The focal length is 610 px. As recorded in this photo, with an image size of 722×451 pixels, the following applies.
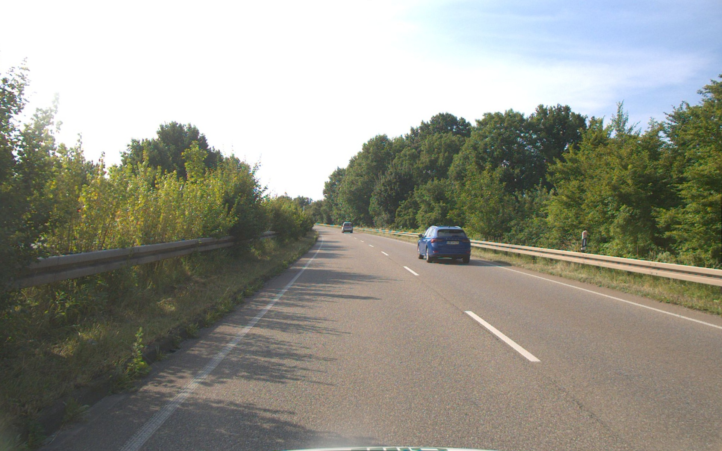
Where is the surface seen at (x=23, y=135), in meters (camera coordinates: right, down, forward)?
(-3.45, -0.83, 6.11)

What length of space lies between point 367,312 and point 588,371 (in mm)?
4859

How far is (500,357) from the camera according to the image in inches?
278

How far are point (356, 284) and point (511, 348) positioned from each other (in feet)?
26.4

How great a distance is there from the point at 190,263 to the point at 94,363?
7.61 meters

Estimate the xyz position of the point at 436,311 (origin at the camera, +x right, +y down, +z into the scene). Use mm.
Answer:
(1229, 1506, 10725)

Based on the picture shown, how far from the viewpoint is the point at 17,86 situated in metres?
5.61

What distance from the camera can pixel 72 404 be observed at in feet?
15.3

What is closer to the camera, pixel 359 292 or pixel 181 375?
pixel 181 375

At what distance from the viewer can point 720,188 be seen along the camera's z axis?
1626cm

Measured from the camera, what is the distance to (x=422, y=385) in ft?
18.9

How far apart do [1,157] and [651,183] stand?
736 inches

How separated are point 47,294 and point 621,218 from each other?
17.2m

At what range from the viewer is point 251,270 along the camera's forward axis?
51.8 ft

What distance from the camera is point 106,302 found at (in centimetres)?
831

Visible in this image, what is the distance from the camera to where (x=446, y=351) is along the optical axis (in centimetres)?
737

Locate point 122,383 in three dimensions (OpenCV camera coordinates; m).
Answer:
(-2.25, 1.42, 5.58)

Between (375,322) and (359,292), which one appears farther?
(359,292)

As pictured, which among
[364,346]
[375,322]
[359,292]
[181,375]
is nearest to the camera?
[181,375]

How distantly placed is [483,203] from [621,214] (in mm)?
23148

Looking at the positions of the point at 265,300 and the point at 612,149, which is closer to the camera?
the point at 265,300

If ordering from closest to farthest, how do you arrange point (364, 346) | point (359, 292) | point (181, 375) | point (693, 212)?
point (181, 375)
point (364, 346)
point (359, 292)
point (693, 212)

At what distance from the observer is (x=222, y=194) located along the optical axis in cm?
1699
